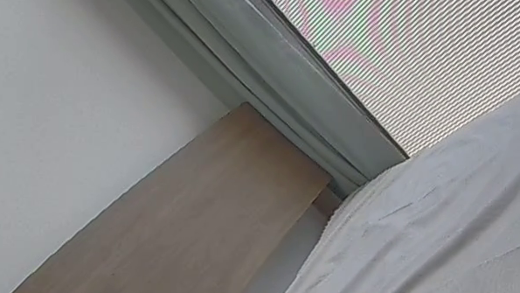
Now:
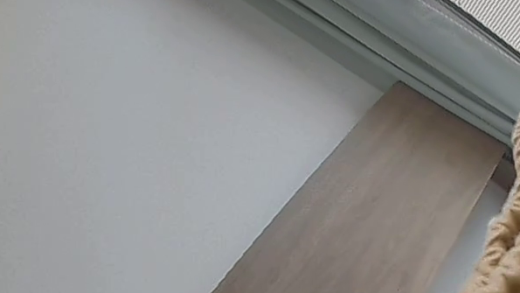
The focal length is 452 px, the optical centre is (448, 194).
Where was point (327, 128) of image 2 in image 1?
[173, 130]
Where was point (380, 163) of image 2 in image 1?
[217, 171]
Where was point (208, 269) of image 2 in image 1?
[44, 239]
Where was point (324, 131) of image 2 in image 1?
[170, 133]
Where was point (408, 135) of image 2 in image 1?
[245, 150]
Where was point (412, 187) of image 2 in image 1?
[241, 197]
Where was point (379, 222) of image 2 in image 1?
[208, 222]
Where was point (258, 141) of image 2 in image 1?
[108, 129]
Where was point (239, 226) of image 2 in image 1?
[78, 204]
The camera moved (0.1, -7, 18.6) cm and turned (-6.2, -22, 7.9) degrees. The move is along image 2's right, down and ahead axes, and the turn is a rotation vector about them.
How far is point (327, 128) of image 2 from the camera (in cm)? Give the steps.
In image 1: (173, 130)
Lens distortion: too large to triangulate
Estimated depth ~ 125.5 cm
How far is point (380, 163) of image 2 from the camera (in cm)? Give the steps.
In image 1: (217, 171)
Lens distortion: too large to triangulate
Estimated depth ~ 120.3 cm
